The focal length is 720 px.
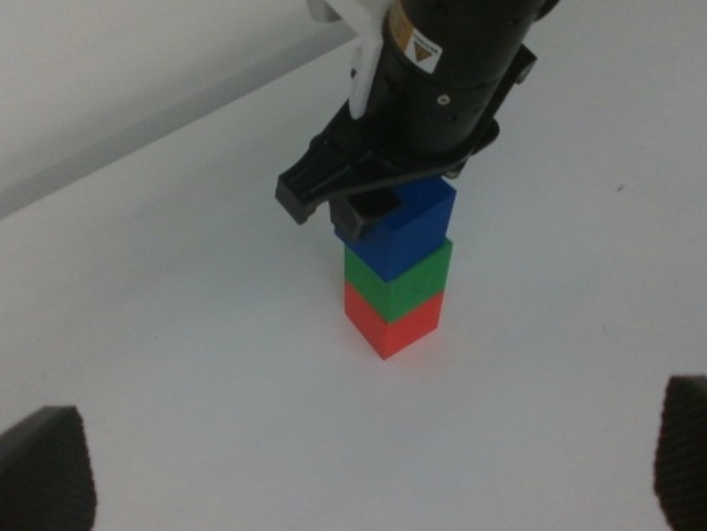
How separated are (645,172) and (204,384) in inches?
15.74

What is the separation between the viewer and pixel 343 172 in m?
0.351

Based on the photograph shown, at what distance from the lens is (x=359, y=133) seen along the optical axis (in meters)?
0.355

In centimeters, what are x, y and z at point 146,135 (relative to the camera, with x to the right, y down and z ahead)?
(-19.9, -12.5, 69.8)

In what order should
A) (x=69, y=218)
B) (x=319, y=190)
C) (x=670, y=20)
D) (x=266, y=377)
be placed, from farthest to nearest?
(x=670, y=20), (x=69, y=218), (x=266, y=377), (x=319, y=190)

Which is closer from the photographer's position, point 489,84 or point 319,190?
point 489,84

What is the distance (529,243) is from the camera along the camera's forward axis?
1.876 ft

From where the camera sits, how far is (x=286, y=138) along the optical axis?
2.121 ft

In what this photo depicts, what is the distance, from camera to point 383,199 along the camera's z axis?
1.331 feet

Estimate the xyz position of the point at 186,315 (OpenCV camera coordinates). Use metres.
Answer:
(-0.123, 0.037, 0.535)

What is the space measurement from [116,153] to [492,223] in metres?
0.360

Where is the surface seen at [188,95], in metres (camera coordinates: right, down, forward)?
(-0.160, -0.164, 0.703)

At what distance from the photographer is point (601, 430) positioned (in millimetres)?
484

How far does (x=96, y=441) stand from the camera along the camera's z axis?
1.569ft

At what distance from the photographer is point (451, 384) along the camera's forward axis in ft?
1.650

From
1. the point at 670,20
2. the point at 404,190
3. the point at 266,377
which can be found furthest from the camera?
the point at 670,20

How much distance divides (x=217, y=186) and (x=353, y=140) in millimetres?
284

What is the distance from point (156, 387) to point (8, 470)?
42.0 centimetres

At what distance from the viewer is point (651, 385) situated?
0.503 m

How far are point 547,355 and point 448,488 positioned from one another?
12.3 centimetres

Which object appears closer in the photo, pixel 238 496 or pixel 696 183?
pixel 238 496

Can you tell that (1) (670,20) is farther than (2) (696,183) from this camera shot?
Yes

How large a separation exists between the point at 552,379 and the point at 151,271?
30.8cm
